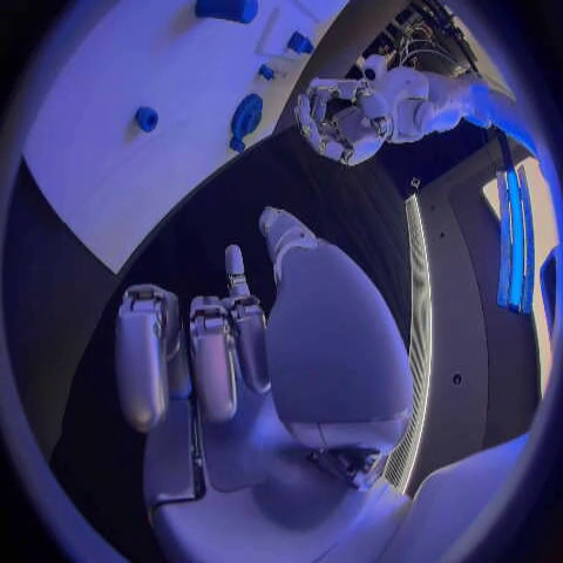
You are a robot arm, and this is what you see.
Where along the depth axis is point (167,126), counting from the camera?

10.0 centimeters

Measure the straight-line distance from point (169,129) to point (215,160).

12.0 centimeters

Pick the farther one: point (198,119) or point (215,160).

Point (215,160)

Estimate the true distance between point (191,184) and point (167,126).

11.4 centimeters

